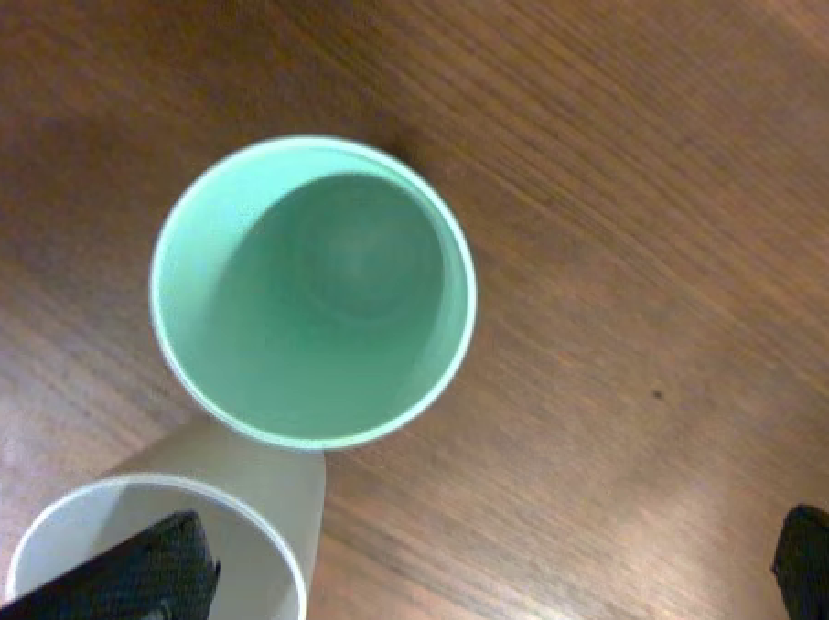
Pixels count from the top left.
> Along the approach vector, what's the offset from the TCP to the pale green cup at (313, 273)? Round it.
0.14 m
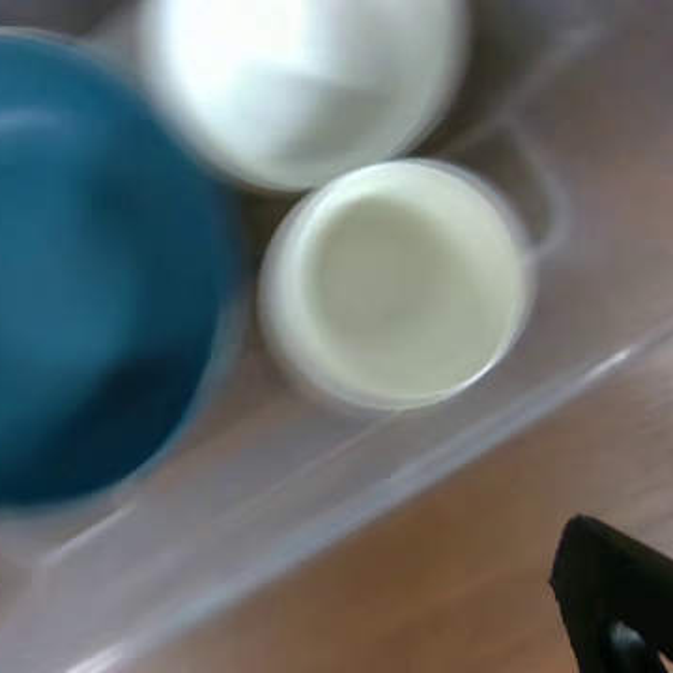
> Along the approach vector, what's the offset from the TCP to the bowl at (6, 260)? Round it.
0.22 m
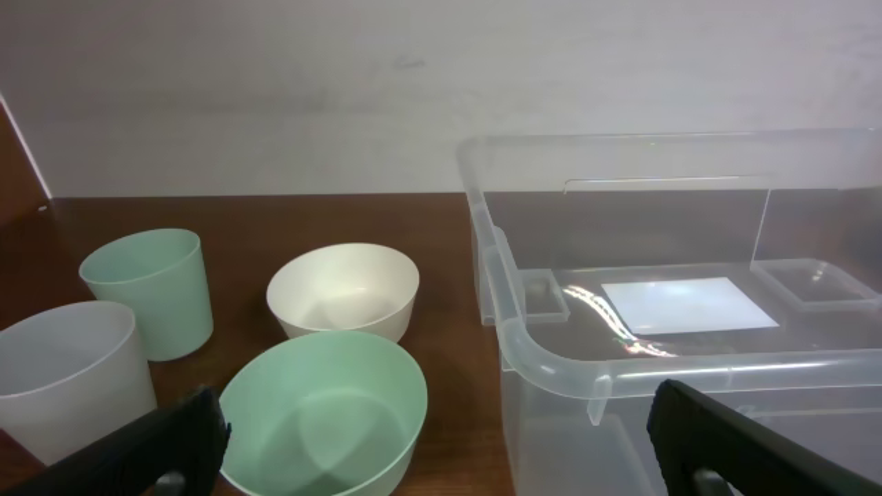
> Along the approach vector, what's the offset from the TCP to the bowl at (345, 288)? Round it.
0.28 m
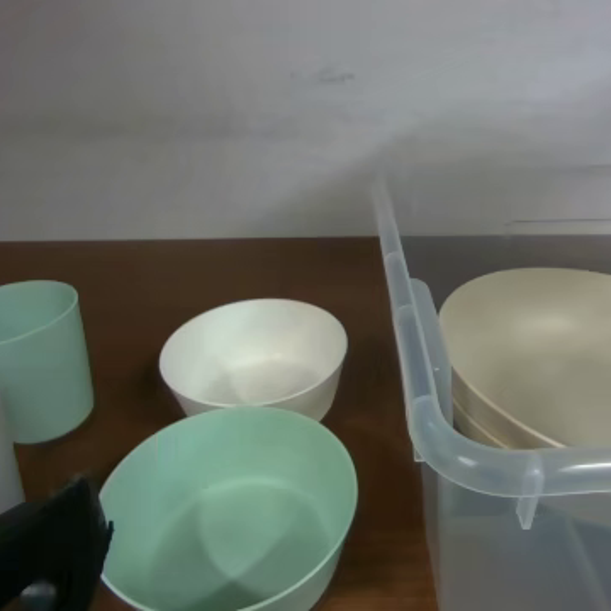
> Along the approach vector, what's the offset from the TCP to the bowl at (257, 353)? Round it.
0.28 m
